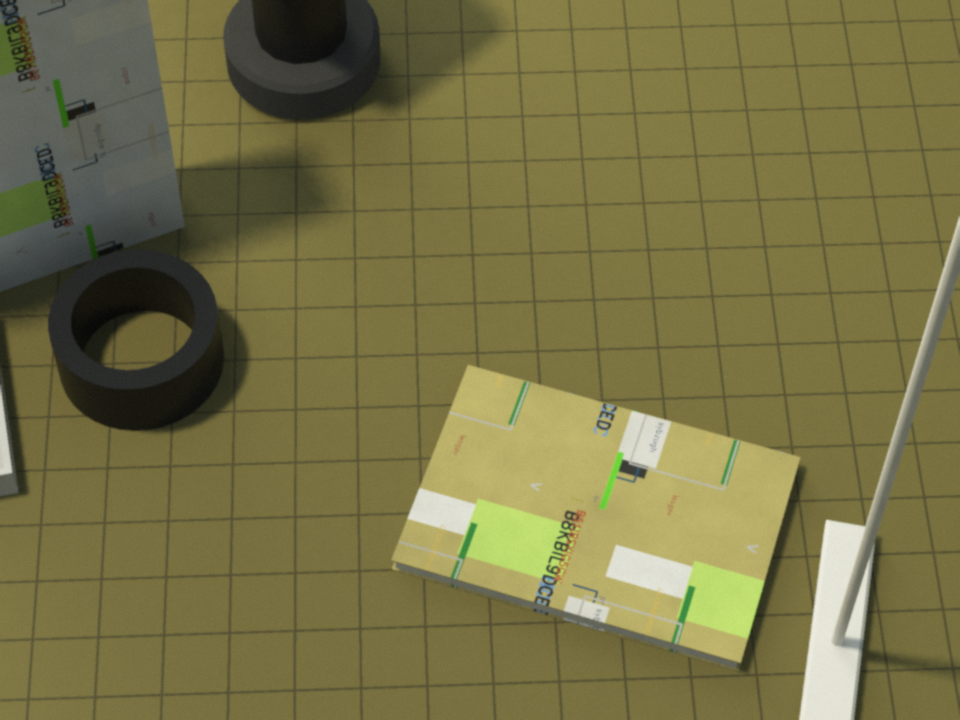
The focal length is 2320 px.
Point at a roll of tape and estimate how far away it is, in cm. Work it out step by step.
Location: (121, 295)
Endpoints: (119, 252), (154, 428)
Size in the image = √((154 − 119)² + (428 − 252)²) = 179 px
Real size ≈ 11.3 cm
Depth = focal length × real size ÷ size in the image = 2320 × 11.3 ÷ 179 = 146.5 cm
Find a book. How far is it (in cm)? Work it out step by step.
Location: (599, 516)
Endpoints: (428, 465), (769, 564)
Size in the image = √((769 − 428)² + (564 − 465)²) = 355 px
Real size ≈ 21.3 cm
Depth = focal length × real size ÷ size in the image = 2320 × 21.3 ÷ 355 = 139.2 cm
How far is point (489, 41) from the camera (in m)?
1.607
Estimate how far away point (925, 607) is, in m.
1.369
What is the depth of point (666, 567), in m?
1.368
